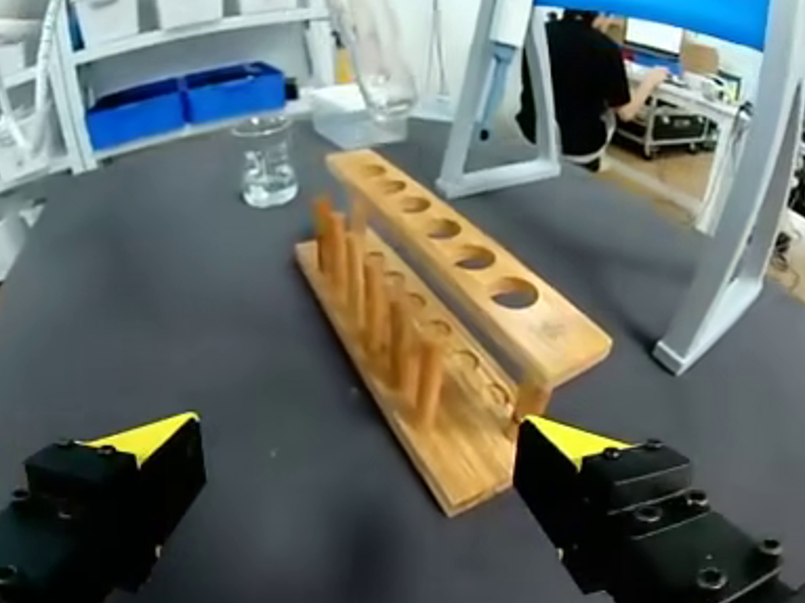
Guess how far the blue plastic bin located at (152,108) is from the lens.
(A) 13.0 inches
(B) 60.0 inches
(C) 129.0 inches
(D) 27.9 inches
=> (B) 60.0 inches
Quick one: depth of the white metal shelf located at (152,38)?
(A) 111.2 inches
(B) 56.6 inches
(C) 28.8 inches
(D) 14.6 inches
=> (B) 56.6 inches
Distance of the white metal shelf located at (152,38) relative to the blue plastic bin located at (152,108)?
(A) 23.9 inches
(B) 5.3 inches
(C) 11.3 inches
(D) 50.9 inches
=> (C) 11.3 inches
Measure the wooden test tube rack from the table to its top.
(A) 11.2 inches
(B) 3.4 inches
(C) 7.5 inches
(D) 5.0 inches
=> (B) 3.4 inches
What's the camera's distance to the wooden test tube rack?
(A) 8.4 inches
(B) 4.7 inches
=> (A) 8.4 inches
